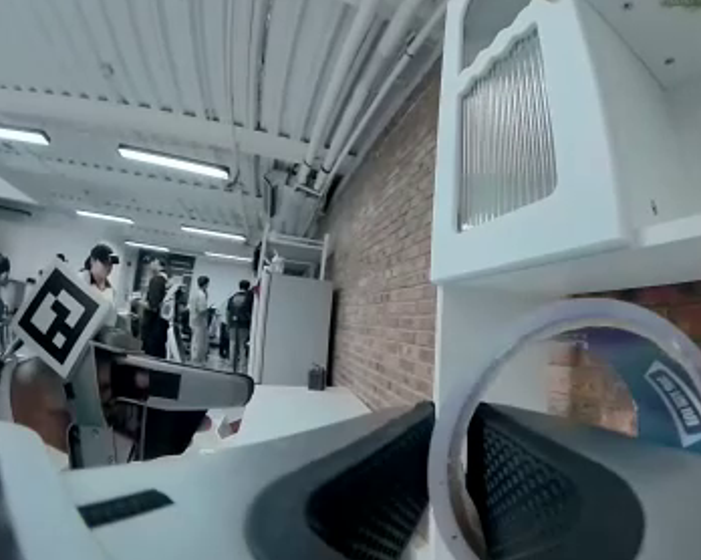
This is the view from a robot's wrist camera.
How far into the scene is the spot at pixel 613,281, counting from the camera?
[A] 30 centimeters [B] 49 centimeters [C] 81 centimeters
[A] 30 centimeters
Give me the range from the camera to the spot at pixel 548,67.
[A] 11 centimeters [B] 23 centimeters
[B] 23 centimeters
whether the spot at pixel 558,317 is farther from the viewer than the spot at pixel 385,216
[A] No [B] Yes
[A] No
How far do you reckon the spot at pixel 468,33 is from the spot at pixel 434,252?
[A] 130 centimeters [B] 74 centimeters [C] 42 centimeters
[C] 42 centimeters
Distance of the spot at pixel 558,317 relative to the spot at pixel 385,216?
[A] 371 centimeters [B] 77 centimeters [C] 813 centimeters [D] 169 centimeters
[D] 169 centimeters
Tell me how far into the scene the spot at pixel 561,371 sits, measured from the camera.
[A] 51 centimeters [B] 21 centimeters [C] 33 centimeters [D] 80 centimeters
[A] 51 centimeters
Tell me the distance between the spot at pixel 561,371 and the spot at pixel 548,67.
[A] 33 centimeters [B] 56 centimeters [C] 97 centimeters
[B] 56 centimeters
